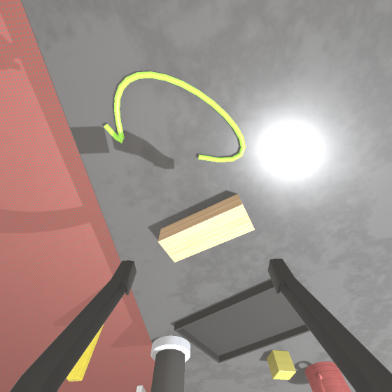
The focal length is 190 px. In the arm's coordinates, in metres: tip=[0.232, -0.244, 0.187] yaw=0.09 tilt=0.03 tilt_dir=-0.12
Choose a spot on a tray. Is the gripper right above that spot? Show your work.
Tray: at (242, 323)
Where the gripper would land: (197, 187)
Offset right in the image ~ 0.087 m
Offset up in the image ~ -0.321 m
Image right, in the arm's axes = (cos(yaw), sin(yaw)) = (cos(0.09), sin(0.09)) = (0.996, 0.090)
Image up, in the arm's axes = (-sin(yaw), cos(yaw)) = (-0.090, 0.996)
Move = offset right * image right + offset up * image up = 0.087 * (0.996, 0.090) + (-0.321) * (-0.090, 0.996) = (0.116, -0.312) m
Goal = tip + move = (0.232, -0.244) + (0.116, -0.312) = (0.348, -0.556) m
Length of the move = sqrt(0.116**2 + (-0.312)**2) = 0.333 m
Lined up (within 0.02 m)? 0.333 >= 0.02, so no
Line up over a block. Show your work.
Block: at (206, 229)
Where the gripper would land: (197, 187)
Offset right in the image ~ 0.011 m
Offset up in the image ~ -0.049 m
Image right, in the arm's axes = (cos(yaw), sin(yaw)) = (cos(0.09), sin(0.09)) = (0.996, 0.090)
Image up, in the arm's axes = (-sin(yaw), cos(yaw)) = (-0.090, 0.996)
Move = offset right * image right + offset up * image up = 0.011 * (0.996, 0.090) + (-0.049) * (-0.090, 0.996) = (0.015, -0.048) m
Goal = tip + move = (0.232, -0.244) + (0.015, -0.048) = (0.247, -0.292) m
Length of the move = sqrt(0.015**2 + (-0.048)**2) = 0.050 m
Lined up before the move (within 0.02 m)? 0.050 >= 0.02, so no
